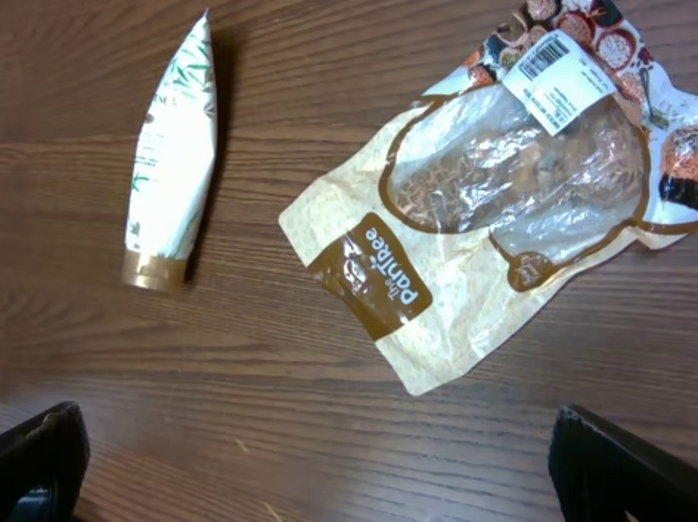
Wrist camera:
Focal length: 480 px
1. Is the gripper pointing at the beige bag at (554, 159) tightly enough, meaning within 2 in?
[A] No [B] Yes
A
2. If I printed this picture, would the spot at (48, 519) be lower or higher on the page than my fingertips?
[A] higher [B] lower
B
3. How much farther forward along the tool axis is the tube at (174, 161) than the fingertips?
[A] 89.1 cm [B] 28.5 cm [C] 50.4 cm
B
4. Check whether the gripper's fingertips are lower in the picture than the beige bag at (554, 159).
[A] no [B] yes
B
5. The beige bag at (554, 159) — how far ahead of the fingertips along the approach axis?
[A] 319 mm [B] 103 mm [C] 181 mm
C
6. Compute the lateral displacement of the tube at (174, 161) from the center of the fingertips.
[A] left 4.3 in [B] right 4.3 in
A
